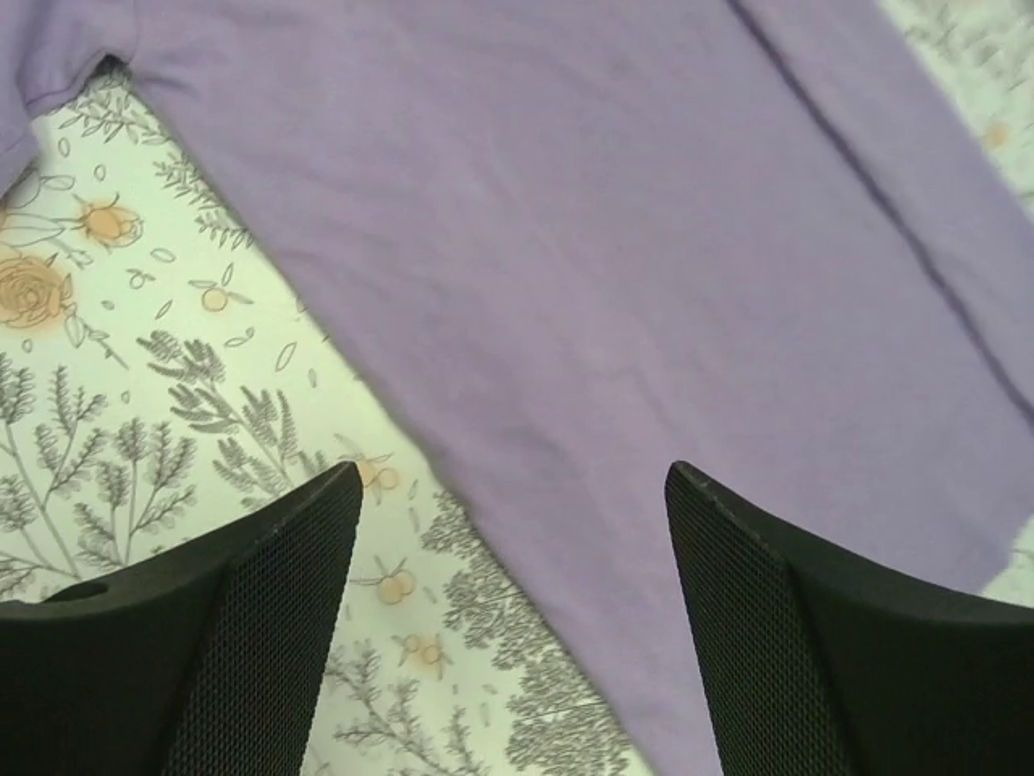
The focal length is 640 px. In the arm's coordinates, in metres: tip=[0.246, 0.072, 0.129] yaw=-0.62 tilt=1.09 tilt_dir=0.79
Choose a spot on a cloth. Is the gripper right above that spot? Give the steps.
Cloth: at (655, 262)
Where the gripper would land: (431, 494)
Error right in the image ≈ 0.103 m
Error up in the image ≈ 0.112 m
Image right, in the arm's axes = (cos(yaw), sin(yaw)) = (cos(-0.62), sin(-0.62)) = (0.814, -0.581)
Image up, in the arm's axes = (-sin(yaw), cos(yaw)) = (0.581, 0.814)
Move = error right × image right + error up × image up = 0.103 × (0.814, -0.581) + 0.112 × (0.581, 0.814) = (0.149, 0.031) m
Target = tip + move = (0.246, 0.072) + (0.149, 0.031) = (0.395, 0.103) m
Distance to move = √(0.149² + 0.031²) = 0.152 m
Lined up (within 0.02 m)? 0.152 ≥ 0.02, so no
